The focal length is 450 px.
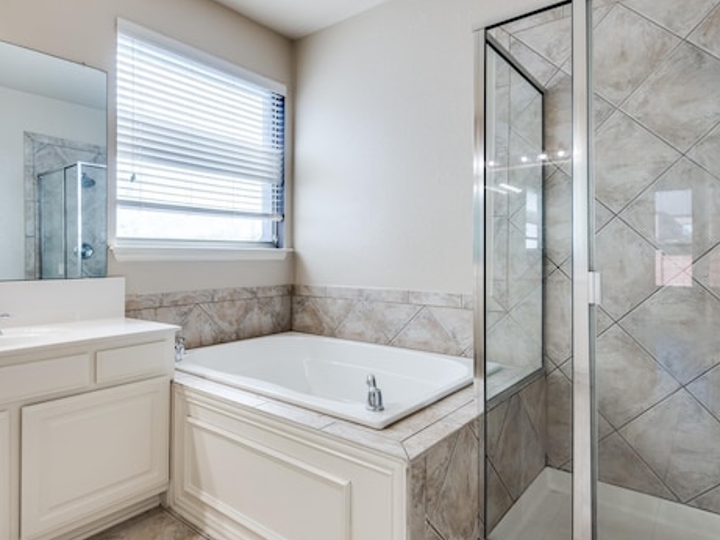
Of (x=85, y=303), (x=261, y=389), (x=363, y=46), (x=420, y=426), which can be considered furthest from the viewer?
(x=363, y=46)

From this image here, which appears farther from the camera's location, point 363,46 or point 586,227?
point 363,46

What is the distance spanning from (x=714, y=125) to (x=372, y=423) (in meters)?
1.79

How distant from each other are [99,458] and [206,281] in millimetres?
1170

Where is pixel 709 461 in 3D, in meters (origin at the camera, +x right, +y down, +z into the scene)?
(1.45, 0.79, 1.95)

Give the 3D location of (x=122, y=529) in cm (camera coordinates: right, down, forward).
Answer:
(-100, 109, 190)

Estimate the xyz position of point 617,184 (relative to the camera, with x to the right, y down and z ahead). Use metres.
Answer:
(1.03, -0.34, 1.84)

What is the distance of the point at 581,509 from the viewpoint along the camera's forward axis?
62.9 inches

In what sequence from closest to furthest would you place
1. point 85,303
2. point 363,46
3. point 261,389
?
point 261,389 < point 85,303 < point 363,46

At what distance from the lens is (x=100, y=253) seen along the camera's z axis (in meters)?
2.24

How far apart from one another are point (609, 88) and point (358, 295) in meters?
1.70

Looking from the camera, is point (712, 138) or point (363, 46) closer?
point (712, 138)

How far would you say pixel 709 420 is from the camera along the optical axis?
1.95m

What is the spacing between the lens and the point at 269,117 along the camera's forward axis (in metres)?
3.13

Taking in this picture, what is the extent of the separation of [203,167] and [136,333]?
4.09 feet

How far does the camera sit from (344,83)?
9.52ft

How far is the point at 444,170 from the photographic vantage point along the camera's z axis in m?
2.48

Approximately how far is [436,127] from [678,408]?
174cm

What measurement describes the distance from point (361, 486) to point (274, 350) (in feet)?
4.91

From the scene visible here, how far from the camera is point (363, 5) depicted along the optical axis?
2.73 m

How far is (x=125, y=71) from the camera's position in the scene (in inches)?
92.2

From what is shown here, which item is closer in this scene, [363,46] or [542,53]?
[542,53]

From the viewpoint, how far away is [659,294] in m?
1.97
